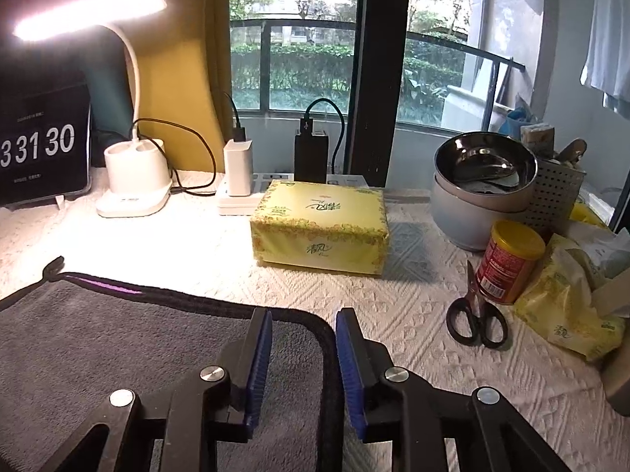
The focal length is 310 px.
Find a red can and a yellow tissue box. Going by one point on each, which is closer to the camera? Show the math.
Red can: at (513, 262), depth: about 21.9 cm
Yellow tissue box: at (322, 230), depth: about 25.5 cm
Compare the depths: 21.9 < 25.5
Answer: red can
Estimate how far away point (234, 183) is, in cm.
34.1
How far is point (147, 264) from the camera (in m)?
0.273
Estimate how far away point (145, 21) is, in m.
0.264
